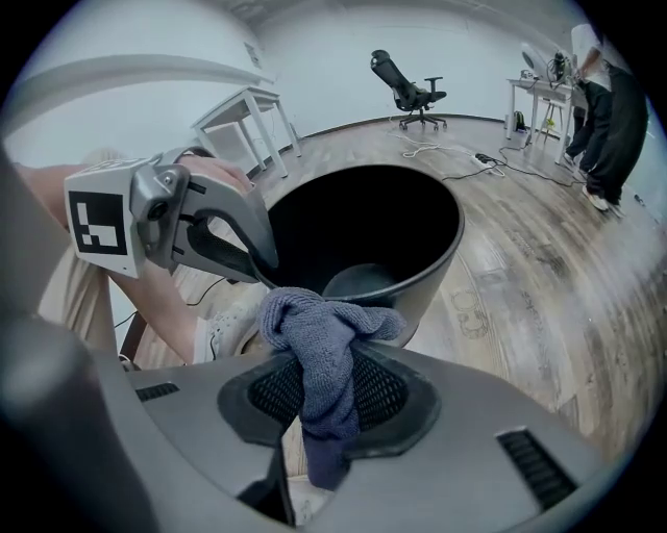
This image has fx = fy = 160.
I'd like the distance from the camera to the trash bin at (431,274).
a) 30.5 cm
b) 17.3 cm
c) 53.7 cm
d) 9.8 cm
d
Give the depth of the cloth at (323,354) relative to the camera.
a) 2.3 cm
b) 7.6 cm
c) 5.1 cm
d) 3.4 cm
b
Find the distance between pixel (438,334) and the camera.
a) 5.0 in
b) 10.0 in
b
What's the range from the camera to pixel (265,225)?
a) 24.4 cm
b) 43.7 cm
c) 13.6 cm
c
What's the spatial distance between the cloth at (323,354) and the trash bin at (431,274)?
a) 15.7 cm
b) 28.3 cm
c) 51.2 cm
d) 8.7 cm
d
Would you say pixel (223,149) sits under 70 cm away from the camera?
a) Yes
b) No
b
